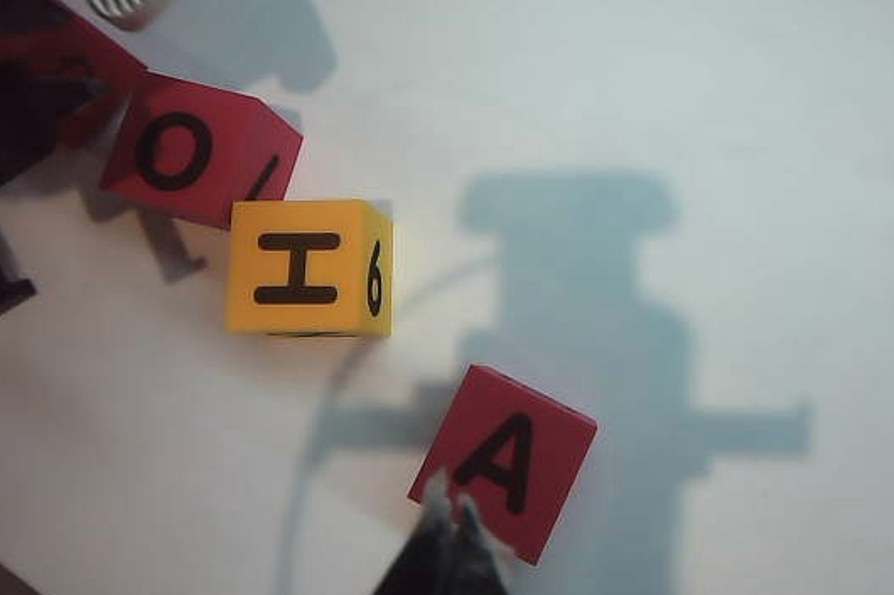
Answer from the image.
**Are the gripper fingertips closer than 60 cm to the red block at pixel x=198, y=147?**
Yes

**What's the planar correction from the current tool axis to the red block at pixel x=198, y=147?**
12.1 cm left / 4.8 cm down

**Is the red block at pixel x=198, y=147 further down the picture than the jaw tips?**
No

